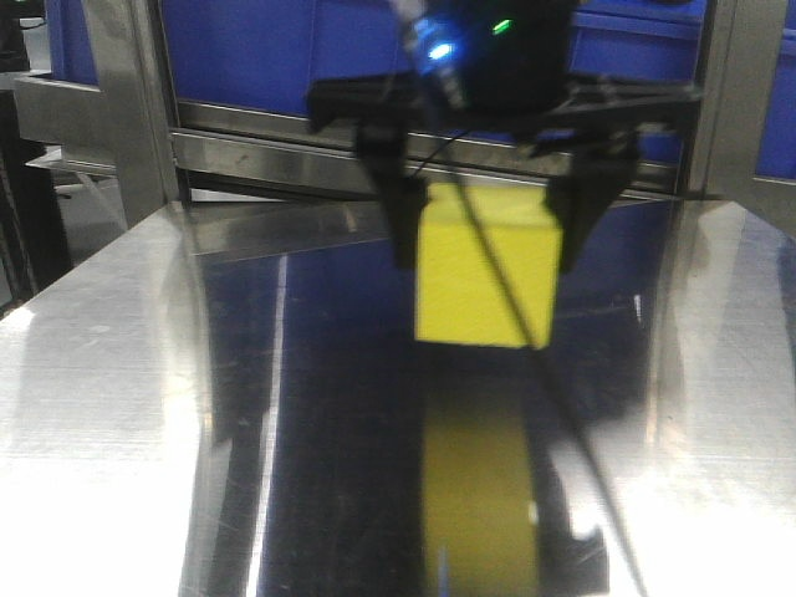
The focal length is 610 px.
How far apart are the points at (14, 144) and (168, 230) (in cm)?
112.8
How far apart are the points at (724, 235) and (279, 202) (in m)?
0.52
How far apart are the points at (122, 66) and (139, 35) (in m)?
0.04
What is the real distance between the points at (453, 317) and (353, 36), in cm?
54.7
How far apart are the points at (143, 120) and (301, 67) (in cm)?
19.5
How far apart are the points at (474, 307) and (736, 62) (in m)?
0.51
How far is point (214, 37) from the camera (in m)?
0.72
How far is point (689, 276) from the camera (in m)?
0.70
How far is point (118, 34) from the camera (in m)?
0.63
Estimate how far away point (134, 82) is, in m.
0.65
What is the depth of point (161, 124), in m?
0.67
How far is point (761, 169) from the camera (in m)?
0.74
